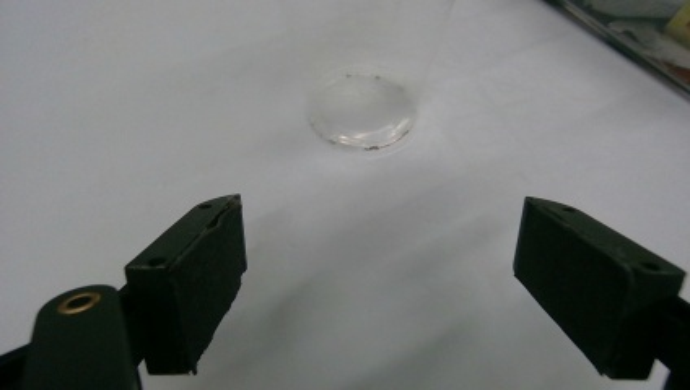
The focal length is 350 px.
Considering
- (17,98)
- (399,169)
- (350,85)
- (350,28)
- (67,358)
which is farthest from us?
(17,98)

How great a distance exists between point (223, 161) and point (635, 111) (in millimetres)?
186

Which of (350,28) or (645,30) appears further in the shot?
(645,30)

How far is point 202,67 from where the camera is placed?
0.179 meters

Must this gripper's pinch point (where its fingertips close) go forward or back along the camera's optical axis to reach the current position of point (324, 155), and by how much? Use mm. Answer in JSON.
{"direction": "forward", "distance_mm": 39}

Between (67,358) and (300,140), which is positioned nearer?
(67,358)

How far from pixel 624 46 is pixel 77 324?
9.39 inches

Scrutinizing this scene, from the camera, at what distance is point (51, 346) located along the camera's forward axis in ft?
0.168

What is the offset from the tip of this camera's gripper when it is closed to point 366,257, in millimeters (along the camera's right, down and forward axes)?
(-2, 16, 15)

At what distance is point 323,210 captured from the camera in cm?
13.8

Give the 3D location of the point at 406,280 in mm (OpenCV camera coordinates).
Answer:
(22, 30, 123)

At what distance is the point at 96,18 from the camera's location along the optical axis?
7.91 inches

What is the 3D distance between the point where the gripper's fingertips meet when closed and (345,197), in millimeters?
30

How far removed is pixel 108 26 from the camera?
0.197 meters

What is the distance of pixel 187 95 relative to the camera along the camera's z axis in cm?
17.0

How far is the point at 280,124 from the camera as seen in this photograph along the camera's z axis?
0.161 metres

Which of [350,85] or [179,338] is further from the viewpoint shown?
[350,85]

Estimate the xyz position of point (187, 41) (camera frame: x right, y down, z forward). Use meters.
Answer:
(-0.084, -0.083, 0.190)

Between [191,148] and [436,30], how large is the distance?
11.0 centimetres

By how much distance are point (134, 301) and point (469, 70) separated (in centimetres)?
17.1

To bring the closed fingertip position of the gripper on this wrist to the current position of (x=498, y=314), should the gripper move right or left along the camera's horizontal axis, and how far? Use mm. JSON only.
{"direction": "right", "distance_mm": 41}

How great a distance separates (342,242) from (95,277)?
0.296 feet

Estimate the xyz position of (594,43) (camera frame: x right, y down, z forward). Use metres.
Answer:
(0.132, -0.080, 0.184)

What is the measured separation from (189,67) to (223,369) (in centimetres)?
14.5

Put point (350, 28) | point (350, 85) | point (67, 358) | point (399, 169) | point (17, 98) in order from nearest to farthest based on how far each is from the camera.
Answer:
point (67, 358) < point (350, 28) < point (350, 85) < point (399, 169) < point (17, 98)

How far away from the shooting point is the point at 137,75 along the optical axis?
0.580 ft

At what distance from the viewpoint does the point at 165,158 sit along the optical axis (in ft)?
0.497
